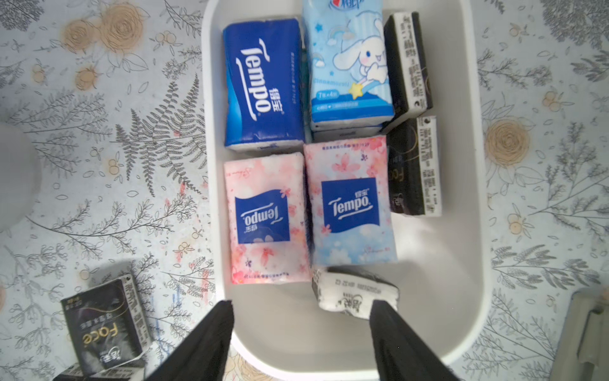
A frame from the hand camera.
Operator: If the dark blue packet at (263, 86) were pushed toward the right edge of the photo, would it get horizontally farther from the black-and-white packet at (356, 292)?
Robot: no
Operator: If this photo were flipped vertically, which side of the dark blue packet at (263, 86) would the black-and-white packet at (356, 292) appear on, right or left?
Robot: right
